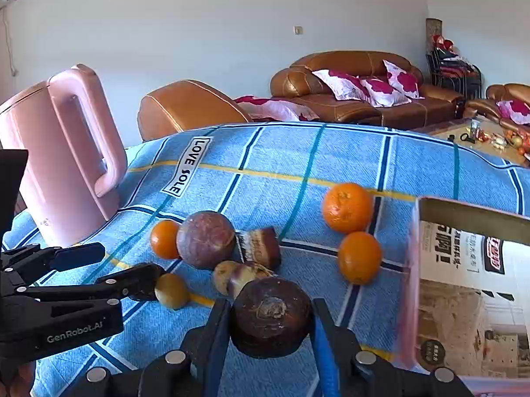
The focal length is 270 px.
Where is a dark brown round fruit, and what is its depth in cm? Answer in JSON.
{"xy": [272, 313], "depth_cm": 10.4}
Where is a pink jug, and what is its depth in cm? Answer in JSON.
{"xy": [61, 120], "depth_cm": 22.5}
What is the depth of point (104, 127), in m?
0.241
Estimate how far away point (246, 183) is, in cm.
29.7
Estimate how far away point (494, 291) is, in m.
0.157
